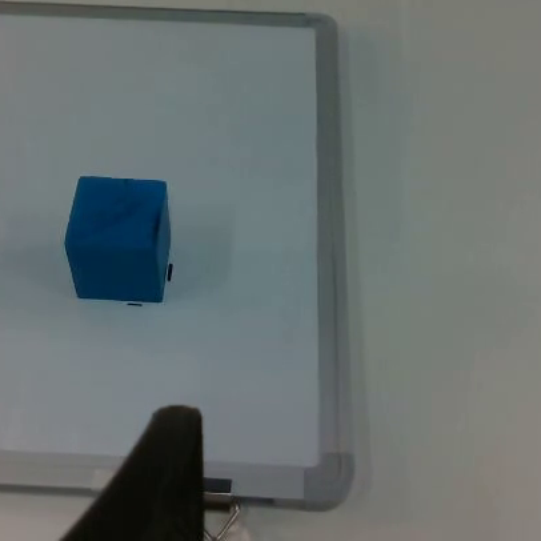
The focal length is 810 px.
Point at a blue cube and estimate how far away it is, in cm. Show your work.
Position in the image: (121, 239)
Endpoints: (118, 179), (118, 300)
Size in pixels = 300 − 179 = 121 px
Physical size ≈ 6.8 cm
Depth = focal length × physical size / size in pixels = 810 × 6.8 / 121 = 45.5 cm
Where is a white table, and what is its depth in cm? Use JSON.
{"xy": [507, 236], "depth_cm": 50.0}
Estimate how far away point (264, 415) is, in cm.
41.7
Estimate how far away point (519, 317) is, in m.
0.460
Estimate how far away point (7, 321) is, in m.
0.453
